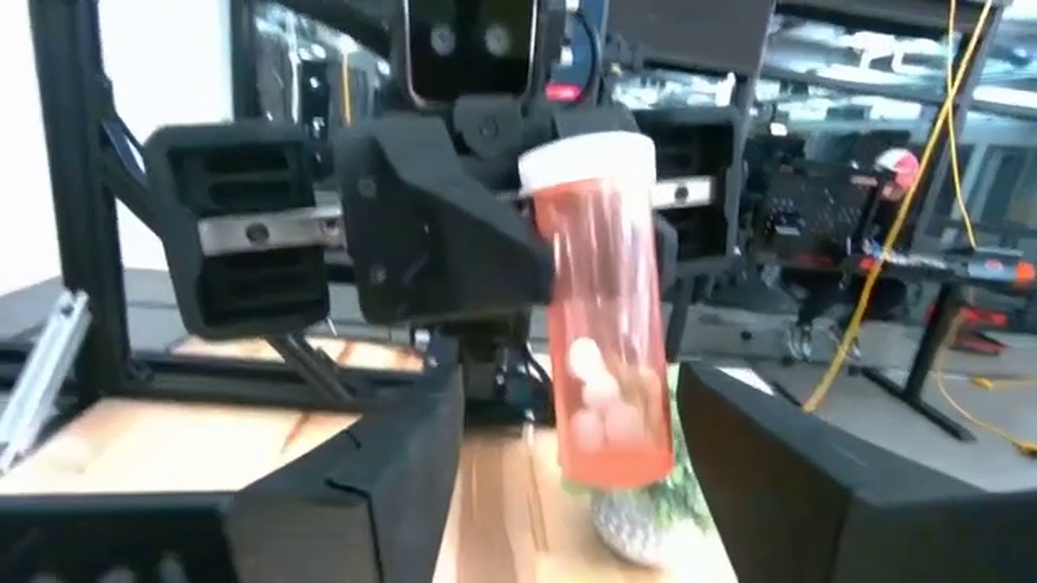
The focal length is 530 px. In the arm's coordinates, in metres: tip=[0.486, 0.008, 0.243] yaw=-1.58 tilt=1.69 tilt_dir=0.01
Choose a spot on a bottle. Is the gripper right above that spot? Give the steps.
Bottle: at (608, 342)
Spot straight below the gripper: (580, 380)
Gap right in the picture ~ 0.004 m
Gap up in the picture ~ -0.006 m (as if seen from straight overhead; perspective puts the point's pixel above the landing spot)
Picture right, in the arm's axes = (cos(yaw), sin(yaw)) = (cos(-1.58), sin(-1.58)) = (-0.009, -1.000)
Picture up, in the arm's axes = (-sin(yaw), cos(yaw)) = (1.000, -0.009)
Move = gap right * picture right + gap up * picture up = 0.004 * (-0.009, -1.000) + (-0.006) * (1.000, -0.009) = (-0.006, -0.004) m
Target = tip + move = (0.486, 0.008) + (-0.006, -0.004) = (0.480, 0.004) m
Length of the move = sqrt((-0.006)**2 + (-0.004)**2) = 0.007 m
Lined up (within 0.02 m)? 0.007 < 0.02, so yes
